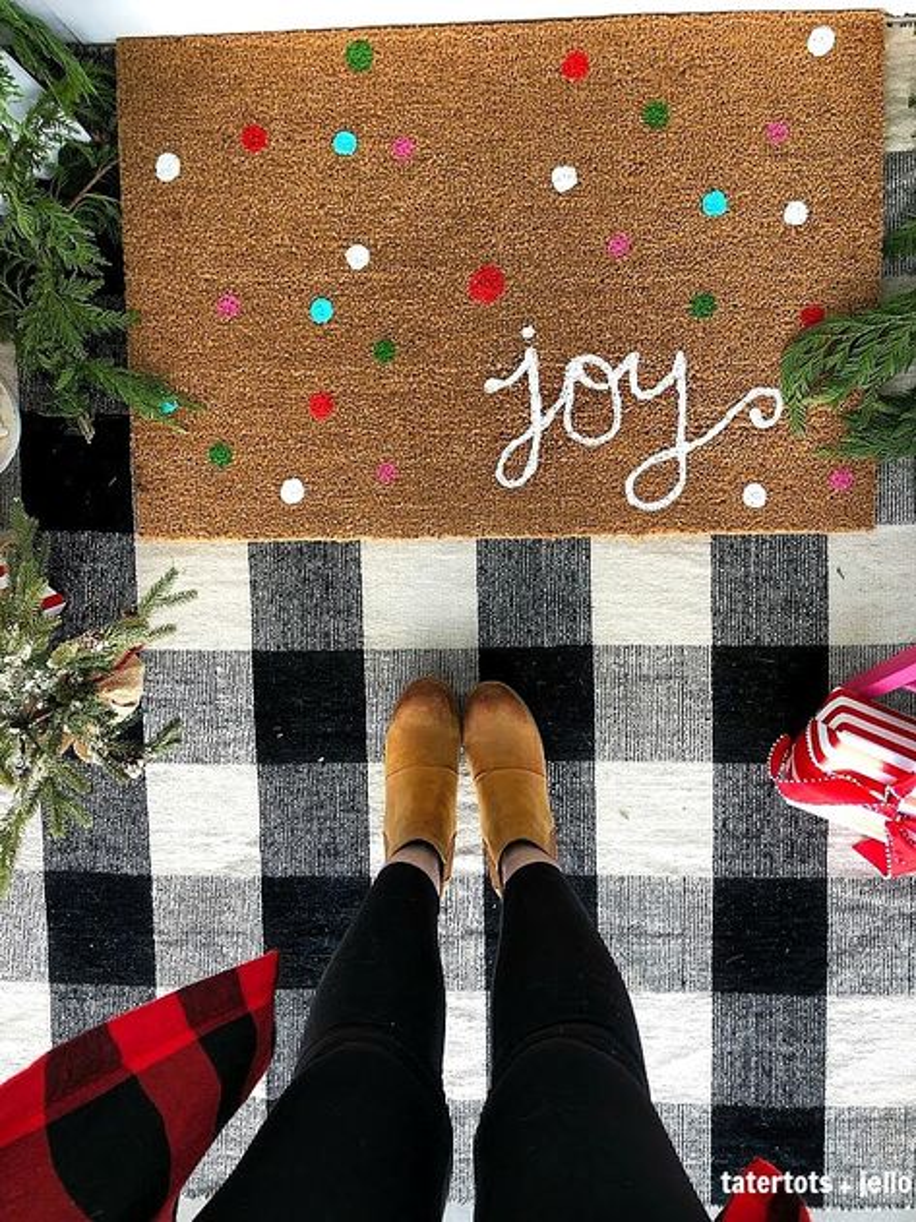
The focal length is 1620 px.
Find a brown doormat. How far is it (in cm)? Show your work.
Position in the image: (496, 274)
Opposite edges: (130, 303), (880, 239)
Apparent size = sqrt((880 - 130)**2 + (303 - 239)**2) = 753 px
True size ~ 86.0 cm
Distance = focal length * true size / apparent size = 1620 * 86.0 / 753 = 185.0 cm
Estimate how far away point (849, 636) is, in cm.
187.9
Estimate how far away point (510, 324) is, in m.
1.857
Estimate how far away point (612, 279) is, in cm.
184.5
